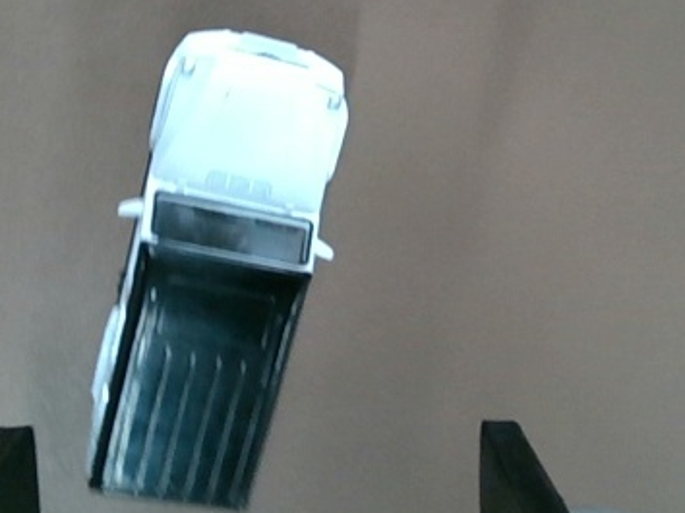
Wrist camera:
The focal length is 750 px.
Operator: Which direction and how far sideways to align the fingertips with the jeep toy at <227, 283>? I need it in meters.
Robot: left by 0.010 m
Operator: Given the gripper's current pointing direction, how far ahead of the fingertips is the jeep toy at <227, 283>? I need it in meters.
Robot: 0.028 m
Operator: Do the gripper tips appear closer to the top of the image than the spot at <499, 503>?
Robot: yes
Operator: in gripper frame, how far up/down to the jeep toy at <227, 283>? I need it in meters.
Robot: up by 0.028 m
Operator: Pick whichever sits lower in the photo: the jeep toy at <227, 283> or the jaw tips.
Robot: the jaw tips
